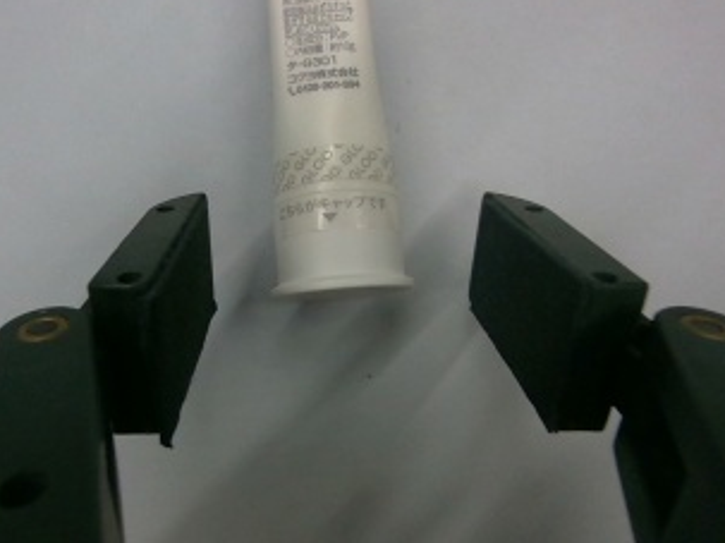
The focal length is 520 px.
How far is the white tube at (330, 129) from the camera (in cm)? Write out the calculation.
Actual size ≈ 2.1 cm
Opposite edges: (273, 132), (385, 128)
Size in the image = √((385 - 273)² + (132 - 128)²) = 112 px
Distance = focal length · actual size / size in the image = 520 · 2.1 / 112 = 9.8 cm
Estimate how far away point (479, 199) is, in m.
0.112
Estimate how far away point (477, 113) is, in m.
0.114
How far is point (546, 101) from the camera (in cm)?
11.3
